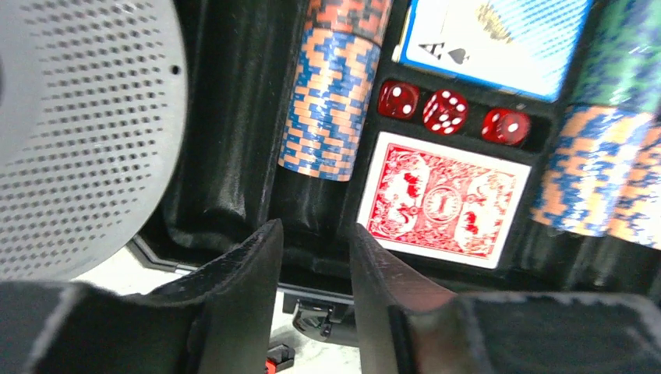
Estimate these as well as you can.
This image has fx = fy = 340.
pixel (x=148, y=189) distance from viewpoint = 14.3 centimetres.
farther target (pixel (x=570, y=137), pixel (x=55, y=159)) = Pixel (x=570, y=137).
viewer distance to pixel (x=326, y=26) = 15.0 centimetres.
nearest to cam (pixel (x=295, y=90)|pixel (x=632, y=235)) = Pixel (x=295, y=90).
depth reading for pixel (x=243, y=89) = 18.5 centimetres.
